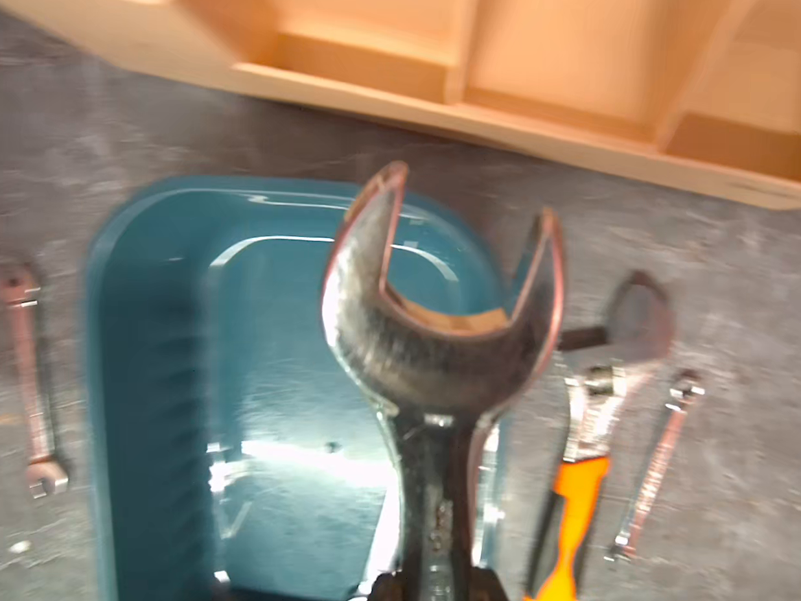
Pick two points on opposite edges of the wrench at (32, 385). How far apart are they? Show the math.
Actual size: about 12.3 cm
Edge pixels: (15, 265), (49, 494)
Apparent size = sqrt((49 - 15)^2 + (494 - 265)^2) = 232 px
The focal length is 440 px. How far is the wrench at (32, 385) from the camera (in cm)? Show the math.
Depth = focal length * actual size / apparent size = 440 * 12.3 / 232 = 23.3 cm
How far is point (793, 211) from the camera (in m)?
0.215
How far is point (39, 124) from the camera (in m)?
0.219
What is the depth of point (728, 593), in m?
0.255
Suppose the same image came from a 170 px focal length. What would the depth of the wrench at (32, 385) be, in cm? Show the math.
Depth = focal length * actual size / apparent size = 170 * 12.3 / 232 = 9.0 cm
